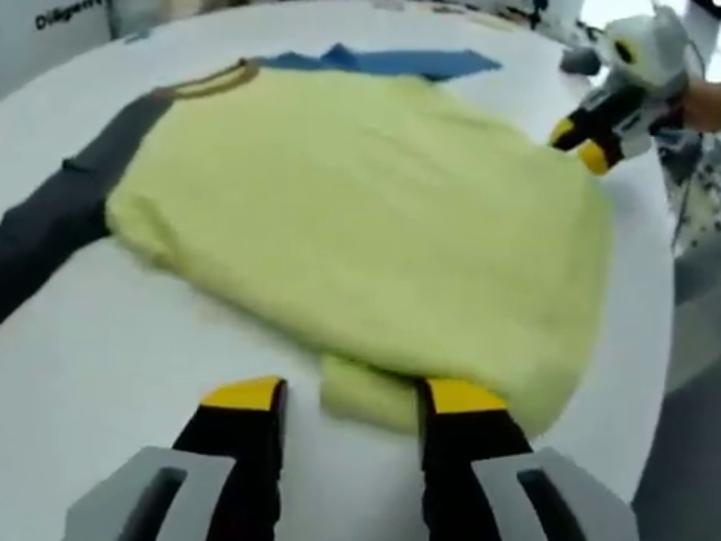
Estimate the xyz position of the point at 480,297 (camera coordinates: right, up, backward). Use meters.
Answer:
(0.062, -0.015, -0.161)

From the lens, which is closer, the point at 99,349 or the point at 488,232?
the point at 99,349

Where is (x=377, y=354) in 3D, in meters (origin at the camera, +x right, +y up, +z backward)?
(0.007, -0.035, -0.134)

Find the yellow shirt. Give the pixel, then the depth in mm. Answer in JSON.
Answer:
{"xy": [360, 237], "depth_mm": 178}

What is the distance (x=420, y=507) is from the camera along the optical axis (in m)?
0.105

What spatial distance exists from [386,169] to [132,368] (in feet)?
0.652

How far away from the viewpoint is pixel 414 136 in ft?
0.844

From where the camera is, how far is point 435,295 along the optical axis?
15.9 cm

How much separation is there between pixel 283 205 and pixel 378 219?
0.057 metres

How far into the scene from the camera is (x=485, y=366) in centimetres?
13.3

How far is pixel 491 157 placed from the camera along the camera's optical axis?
0.251 m

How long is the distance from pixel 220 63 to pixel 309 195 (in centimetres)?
37.4

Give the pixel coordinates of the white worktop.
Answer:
[83, 377]

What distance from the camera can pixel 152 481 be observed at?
0.173 feet

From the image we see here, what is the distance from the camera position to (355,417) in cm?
12.8

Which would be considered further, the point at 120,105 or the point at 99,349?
the point at 120,105

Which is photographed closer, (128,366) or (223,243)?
(128,366)

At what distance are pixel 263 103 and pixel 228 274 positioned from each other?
0.673 ft

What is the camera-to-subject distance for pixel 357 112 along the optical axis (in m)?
0.275
